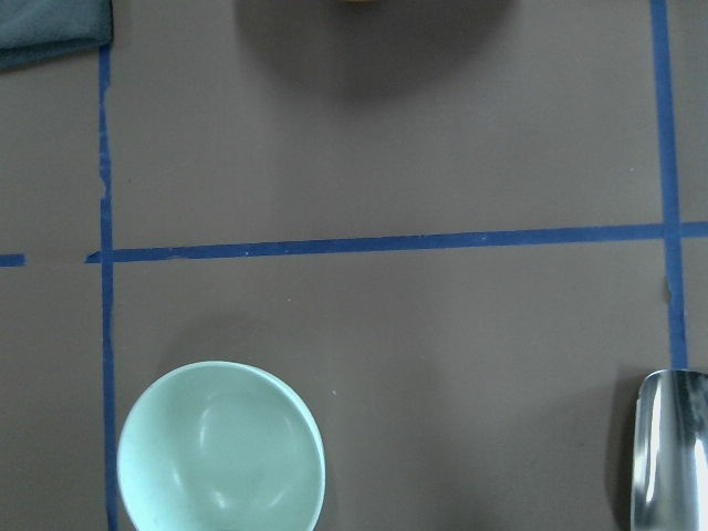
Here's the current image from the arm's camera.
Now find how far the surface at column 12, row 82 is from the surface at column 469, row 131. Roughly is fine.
36 centimetres
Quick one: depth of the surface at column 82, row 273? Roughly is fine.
40 centimetres
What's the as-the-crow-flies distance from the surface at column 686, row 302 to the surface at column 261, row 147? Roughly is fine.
31 centimetres
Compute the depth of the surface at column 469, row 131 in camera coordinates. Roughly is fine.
35 centimetres
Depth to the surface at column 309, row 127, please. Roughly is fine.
37 centimetres
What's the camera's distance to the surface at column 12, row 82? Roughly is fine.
41 centimetres
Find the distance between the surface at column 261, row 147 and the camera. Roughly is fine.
38 centimetres
